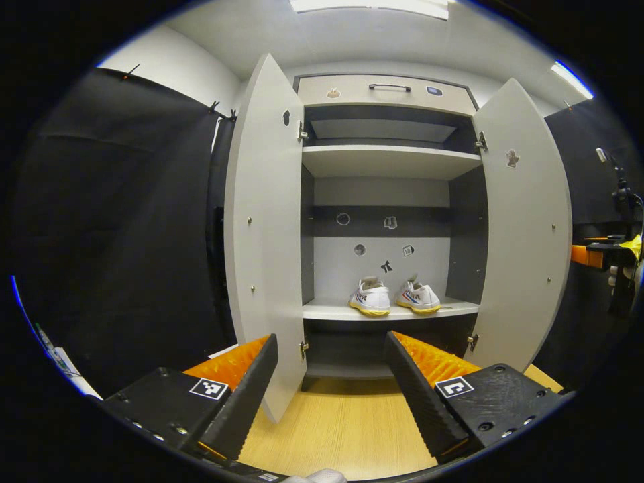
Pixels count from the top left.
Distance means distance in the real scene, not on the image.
(1) Say how far the spot at pixel (344, 223) is from the spot at pixel (209, 384). Round it.
Solution: About 67 cm.
(2) which is deeper the spot at pixel (237, 102) or the spot at pixel (506, 235)
Solution: The spot at pixel (237, 102).
(3) camera to the spot at pixel (294, 162) longer than camera to the spot at pixel (344, 223)? Yes or no?
Solution: No.
(4) From where the camera sits, does the spot at pixel (438, 259) lie nearer than the spot at pixel (506, 200)? Yes or no?
Solution: No.
(5) Please report the distance between the lens and the spot at pixel (209, 384). Round it.
Solution: About 7 cm.
(6) what is distance between the spot at pixel (237, 102) and the spot at pixel (506, 235)
Round it.
Solution: About 213 cm.
(7) Estimate, in the real 3D scene, the distance from the spot at pixel (438, 259) to the spot at pixel (294, 162). Round it.
Solution: About 60 cm.
